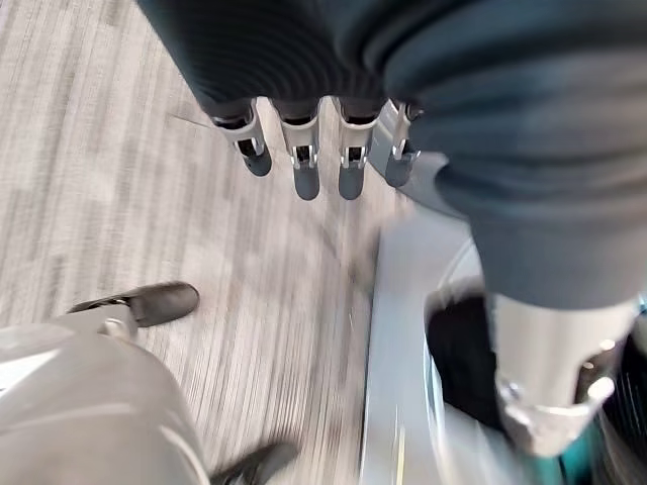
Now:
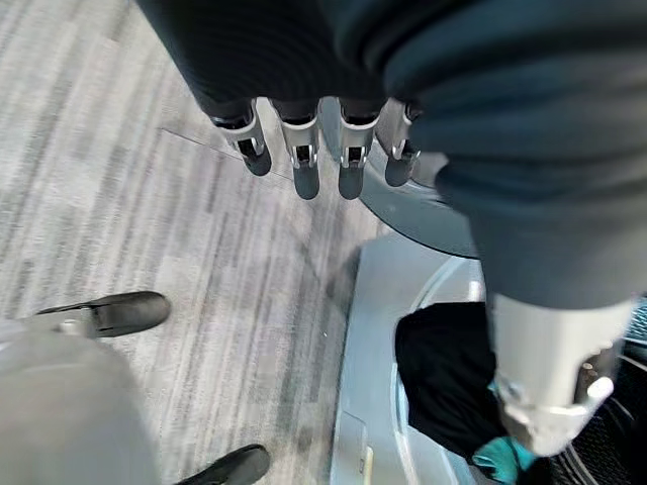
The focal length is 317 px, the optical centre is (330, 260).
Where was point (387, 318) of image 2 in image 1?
[414, 297]
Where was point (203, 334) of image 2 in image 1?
[232, 322]
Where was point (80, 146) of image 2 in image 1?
[92, 138]
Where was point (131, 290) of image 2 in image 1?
[160, 281]
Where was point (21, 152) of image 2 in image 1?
[36, 149]
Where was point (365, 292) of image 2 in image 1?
[388, 271]
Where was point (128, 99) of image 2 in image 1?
[135, 86]
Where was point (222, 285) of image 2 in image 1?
[246, 272]
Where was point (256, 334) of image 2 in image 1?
[282, 320]
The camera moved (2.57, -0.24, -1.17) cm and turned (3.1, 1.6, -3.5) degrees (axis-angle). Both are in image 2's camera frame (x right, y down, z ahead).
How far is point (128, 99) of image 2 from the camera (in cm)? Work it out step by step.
In image 1: (135, 86)
Lens distortion: small
Without the rotation = (135, 86) rotated by (-3.1, -1.6, 3.5) degrees = (139, 93)
Shift in x = 139 - 128 = 11 px
Pixels from centre = 139 - 330 = -191 px
Depth = (focal length * move right - pixels from centre * move ahead) / shift = (317 * 2.57 - (-191) * (-1.17)) / 11 = (814.69 - 223.47) / 11 = 591.22 / 11 = 53.7 cm
